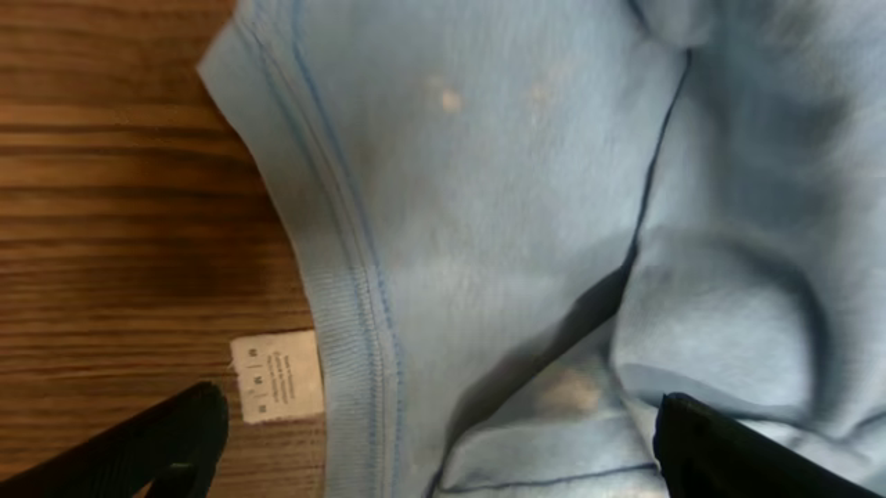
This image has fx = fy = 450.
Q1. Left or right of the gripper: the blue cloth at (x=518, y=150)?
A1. Right.

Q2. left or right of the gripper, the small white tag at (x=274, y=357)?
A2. Left.

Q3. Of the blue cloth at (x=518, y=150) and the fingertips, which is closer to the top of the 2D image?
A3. The blue cloth at (x=518, y=150).

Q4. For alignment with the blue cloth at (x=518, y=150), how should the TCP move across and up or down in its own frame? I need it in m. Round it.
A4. 0.02 m right / 0.04 m up.

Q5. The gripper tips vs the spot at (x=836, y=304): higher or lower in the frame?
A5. Lower.

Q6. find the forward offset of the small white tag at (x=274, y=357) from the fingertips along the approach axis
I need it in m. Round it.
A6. 0.03 m.

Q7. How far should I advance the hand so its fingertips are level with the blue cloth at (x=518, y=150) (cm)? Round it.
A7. 5 cm.

